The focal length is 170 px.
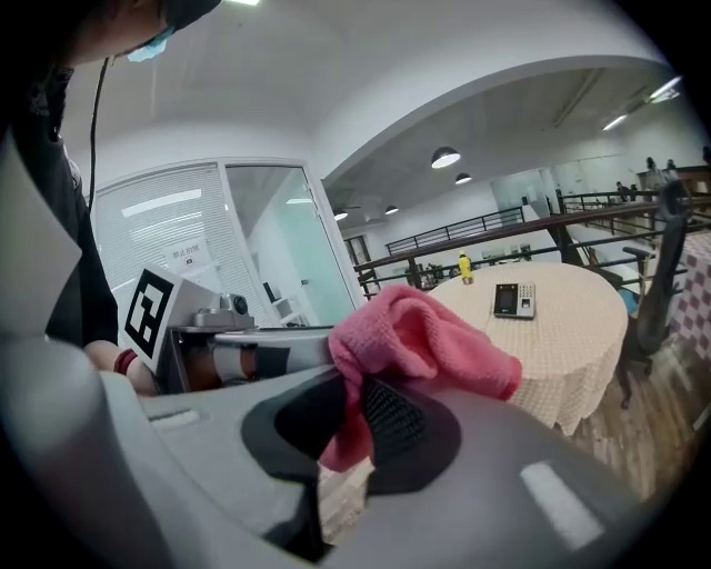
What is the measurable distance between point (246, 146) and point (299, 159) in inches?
26.09

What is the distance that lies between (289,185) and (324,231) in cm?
75.1

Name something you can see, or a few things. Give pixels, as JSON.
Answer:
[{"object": "round table", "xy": [578, 335]}]

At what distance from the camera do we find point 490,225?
5432 mm

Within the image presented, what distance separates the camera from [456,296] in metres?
0.901

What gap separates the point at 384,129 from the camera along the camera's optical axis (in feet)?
4.248

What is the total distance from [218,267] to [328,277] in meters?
1.366

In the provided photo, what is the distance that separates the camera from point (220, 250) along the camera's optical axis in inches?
45.17

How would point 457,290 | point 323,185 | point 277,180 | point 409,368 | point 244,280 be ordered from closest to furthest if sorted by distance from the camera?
1. point 409,368
2. point 457,290
3. point 244,280
4. point 277,180
5. point 323,185

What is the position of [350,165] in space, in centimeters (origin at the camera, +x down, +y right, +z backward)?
(-150.2, -7.9, -184.0)

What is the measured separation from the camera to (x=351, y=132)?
1.516 m

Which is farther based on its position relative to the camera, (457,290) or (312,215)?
(312,215)

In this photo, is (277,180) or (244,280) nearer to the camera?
(244,280)

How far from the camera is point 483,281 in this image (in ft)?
3.007

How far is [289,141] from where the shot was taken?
167.3 cm

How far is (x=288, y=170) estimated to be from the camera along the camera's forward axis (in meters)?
1.734

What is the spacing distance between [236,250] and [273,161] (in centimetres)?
112.6

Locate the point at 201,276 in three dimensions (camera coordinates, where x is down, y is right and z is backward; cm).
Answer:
(-7.1, -119.7, -102.7)
